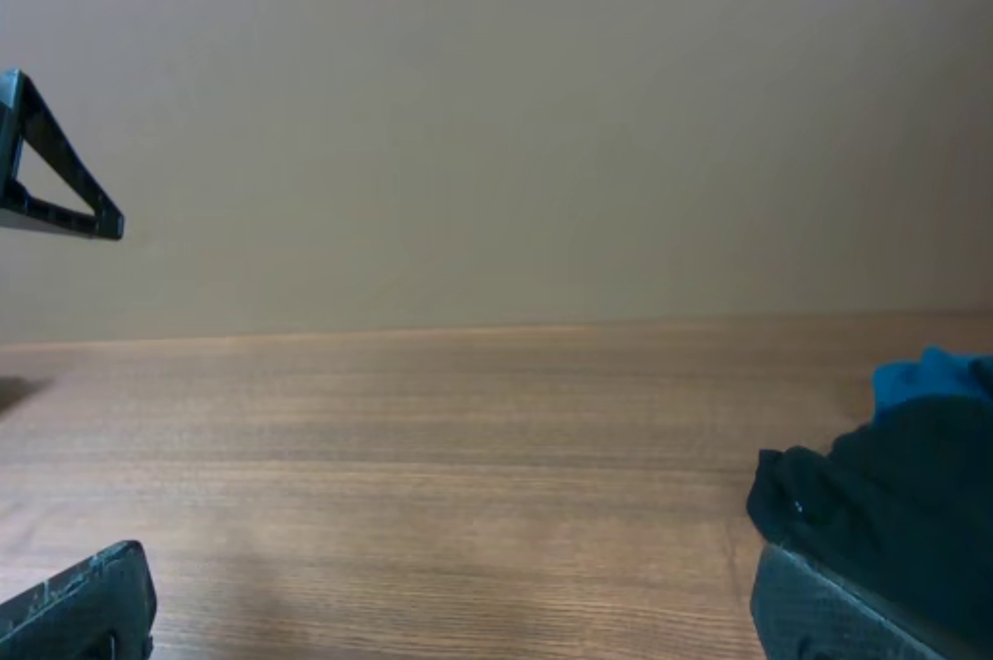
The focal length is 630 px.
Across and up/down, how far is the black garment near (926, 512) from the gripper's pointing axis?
9.1 inches to the right and 5.3 inches down
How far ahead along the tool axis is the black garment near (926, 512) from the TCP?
7.1 inches
